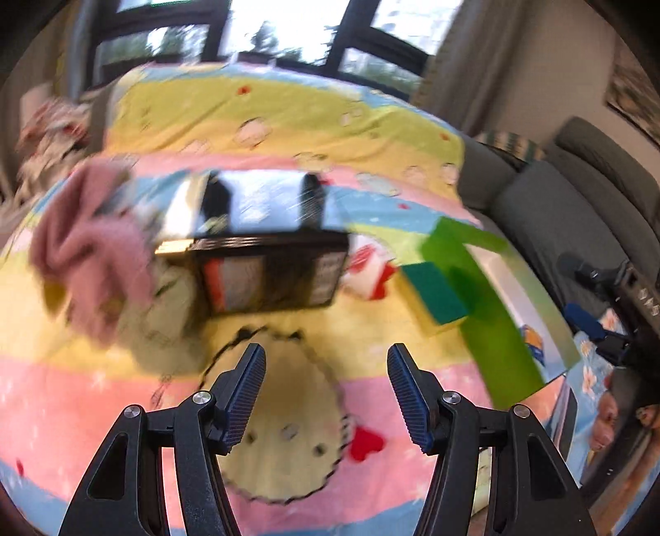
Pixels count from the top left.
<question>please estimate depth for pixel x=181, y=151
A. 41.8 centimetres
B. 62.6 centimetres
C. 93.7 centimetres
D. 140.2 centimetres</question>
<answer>A</answer>
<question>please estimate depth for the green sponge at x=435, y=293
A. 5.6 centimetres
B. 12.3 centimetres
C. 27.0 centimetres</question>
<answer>C</answer>
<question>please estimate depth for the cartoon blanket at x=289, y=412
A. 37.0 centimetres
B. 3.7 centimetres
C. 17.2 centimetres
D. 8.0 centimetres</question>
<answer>C</answer>
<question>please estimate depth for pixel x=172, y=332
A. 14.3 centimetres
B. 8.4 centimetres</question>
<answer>A</answer>
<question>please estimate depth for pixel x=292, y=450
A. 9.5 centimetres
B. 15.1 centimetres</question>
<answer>B</answer>
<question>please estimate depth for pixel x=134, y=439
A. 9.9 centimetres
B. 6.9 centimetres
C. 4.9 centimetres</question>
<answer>C</answer>
